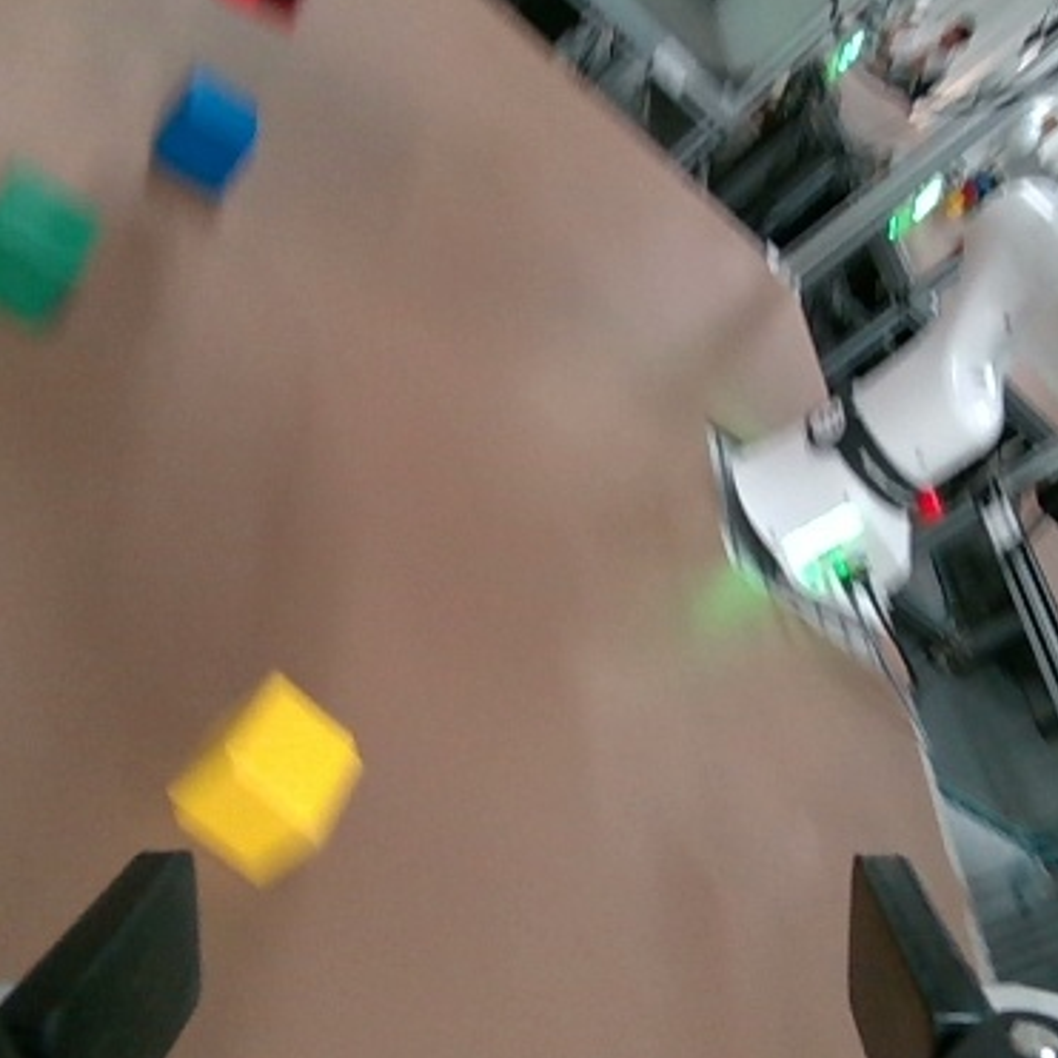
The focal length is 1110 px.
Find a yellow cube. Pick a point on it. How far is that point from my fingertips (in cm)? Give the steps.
Where the fingertips would meet: at (529, 875), depth ≈ 16.4 cm
Yellow cube: at (263, 799), depth ≈ 46.1 cm
Forward = object depth − fingertip depth = 46.1 − 16.4 = 29.7 cm
Right of the fingertips ≈ -13.0 cm
Down from the fingertips ≈ 8.1 cm
Straight-line distance = √(forward² + right² + down²) = √(29.7² + (-13.0)² + 8.1²) = 33.4 cm
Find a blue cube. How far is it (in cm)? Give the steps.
Pixel: (212, 124)
Edge pixels: (182, 178), (235, 90)
Size in the image = √((235 − 182)² + (178 − 90)²) = 103 px
Actual size ≈ 6.9 cm
Depth = focal length × actual size ÷ size in the image = 1110 × 6.9 ÷ 103 = 74.4 cm
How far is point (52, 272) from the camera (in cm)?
55.7
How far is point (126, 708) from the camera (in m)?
0.488
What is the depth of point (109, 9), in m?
0.802
